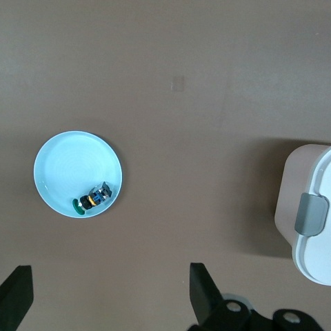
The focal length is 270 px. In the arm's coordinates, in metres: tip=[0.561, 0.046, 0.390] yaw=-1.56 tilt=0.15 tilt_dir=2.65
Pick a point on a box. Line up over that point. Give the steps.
Box: pixel (327, 224)
Where the gripper would land: (138, 155)
Gap right in the picture: about 0.286 m
Gap up in the picture: about -0.079 m
Picture right, in the arm's axes = (cos(yaw), sin(yaw)) = (cos(-1.56), sin(-1.56)) = (0.011, -1.000)
Picture up, in the arm's axes = (-sin(yaw), cos(yaw)) = (1.000, 0.011)
Move = gap right * picture right + gap up * picture up = 0.286 * (0.011, -1.000) + (-0.079) * (1.000, 0.011) = (-0.076, -0.287) m
Target = tip + move = (0.561, 0.046) + (-0.076, -0.287) = (0.485, -0.241) m
Distance to move = sqrt((-0.076)^2 + (-0.287)^2) = 0.297 m
Already lined up (within 0.02 m)? 0.297 >= 0.02, so no
